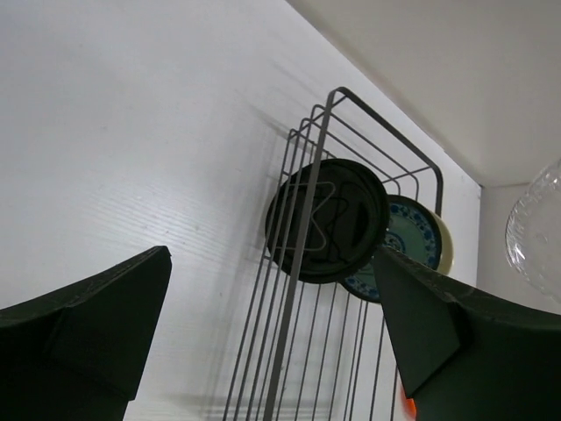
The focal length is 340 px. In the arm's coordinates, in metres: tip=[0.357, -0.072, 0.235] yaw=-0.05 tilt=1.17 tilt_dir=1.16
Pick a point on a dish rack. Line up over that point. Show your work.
Dish rack: pixel (314, 360)
Spot straight below the gripper: (126, 261)
Offset right in the picture: about 0.250 m
Offset up in the picture: about -0.133 m
Picture right, in the arm's axes = (cos(yaw), sin(yaw)) = (cos(-0.05), sin(-0.05)) = (0.999, -0.050)
Picture up, in the arm's axes = (-sin(yaw), cos(yaw)) = (0.050, 0.999)
Move = offset right * picture right + offset up * picture up = 0.250 * (0.999, -0.050) + (-0.133) * (0.050, 0.999) = (0.243, -0.145) m
Goal = tip + move = (0.357, -0.072) + (0.243, -0.145) = (0.600, -0.217) m
Length of the move = sqrt(0.243^2 + (-0.145)^2) = 0.283 m
Already lined up (within 0.02 m)? 0.283 >= 0.02, so no
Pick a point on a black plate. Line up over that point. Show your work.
Black plate: pixel (349, 224)
Spot straight below the gripper: (126, 261)
Offset right in the picture: about 0.202 m
Offset up in the picture: about 0.039 m
Picture right, in the arm's axes = (cos(yaw), sin(yaw)) = (cos(-0.05), sin(-0.05)) = (0.999, -0.050)
Picture up, in the arm's axes = (-sin(yaw), cos(yaw)) = (0.050, 0.999)
Move = offset right * picture right + offset up * picture up = 0.202 * (0.999, -0.050) + 0.039 * (0.050, 0.999) = (0.204, 0.029) m
Goal = tip + move = (0.357, -0.072) + (0.204, 0.029) = (0.561, -0.043) m
Length of the move = sqrt(0.204^2 + 0.029^2) = 0.206 m
Already lined up (within 0.02 m)? 0.206 >= 0.02, so no
